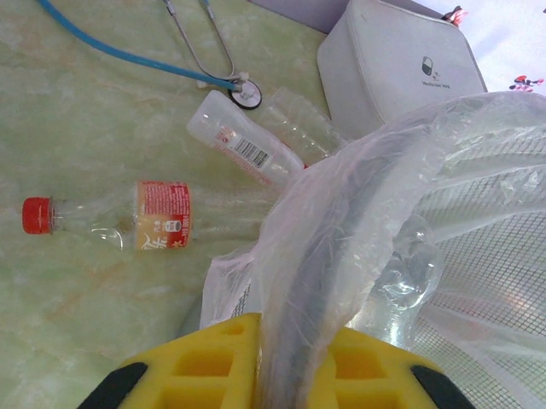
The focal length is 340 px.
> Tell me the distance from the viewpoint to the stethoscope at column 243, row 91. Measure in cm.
About 43.0 cm.
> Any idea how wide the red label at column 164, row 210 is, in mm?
Approximately 44 mm.
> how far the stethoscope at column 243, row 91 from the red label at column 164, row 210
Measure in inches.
I'd say 8.4 in.
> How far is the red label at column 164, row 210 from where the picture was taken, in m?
Estimated at 0.289 m.
